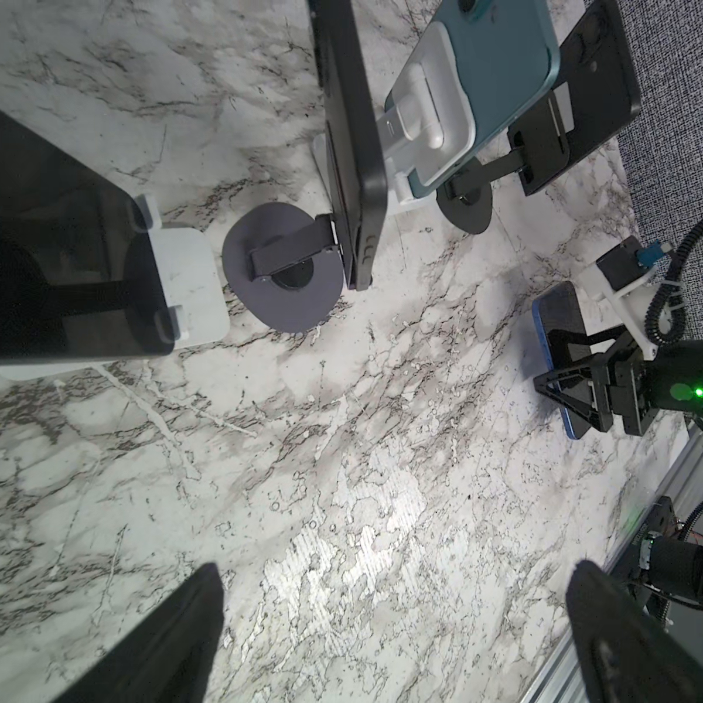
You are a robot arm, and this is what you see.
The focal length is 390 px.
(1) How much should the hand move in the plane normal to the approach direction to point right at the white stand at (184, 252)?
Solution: left: 0.122 m, then up: 0.037 m
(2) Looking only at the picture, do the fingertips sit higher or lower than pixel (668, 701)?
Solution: higher
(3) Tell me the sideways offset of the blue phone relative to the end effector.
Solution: right: 0.054 m
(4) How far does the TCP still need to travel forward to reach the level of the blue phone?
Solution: 0.173 m
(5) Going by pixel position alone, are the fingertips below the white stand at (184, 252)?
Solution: yes
